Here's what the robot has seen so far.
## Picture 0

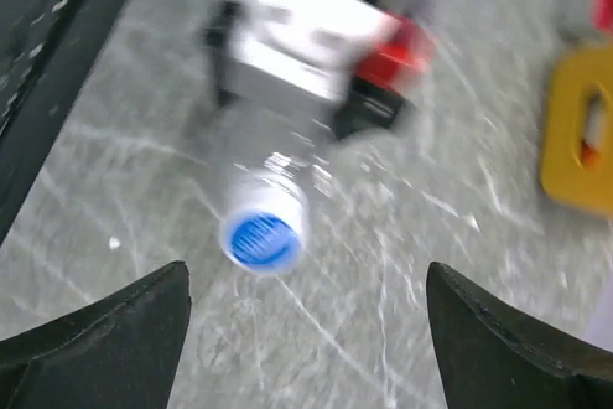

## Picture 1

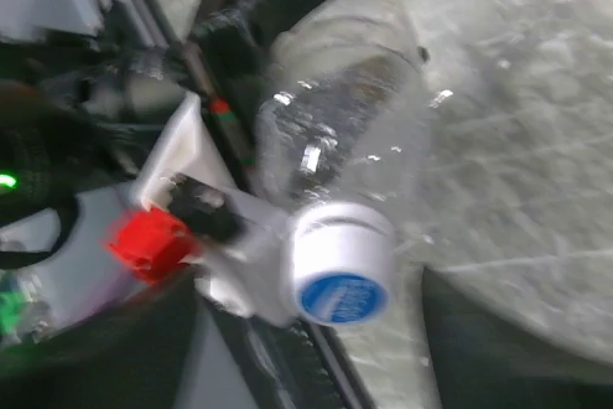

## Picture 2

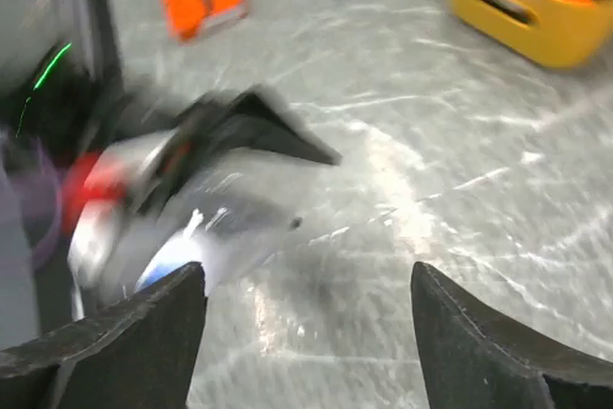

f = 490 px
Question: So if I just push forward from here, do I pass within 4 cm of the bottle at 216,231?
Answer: No

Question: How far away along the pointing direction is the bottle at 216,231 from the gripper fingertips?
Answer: Approximately 6.7 cm

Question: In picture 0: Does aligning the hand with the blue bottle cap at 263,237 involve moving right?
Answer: No

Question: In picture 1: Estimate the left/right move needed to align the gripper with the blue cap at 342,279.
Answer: 1.0 cm to the right

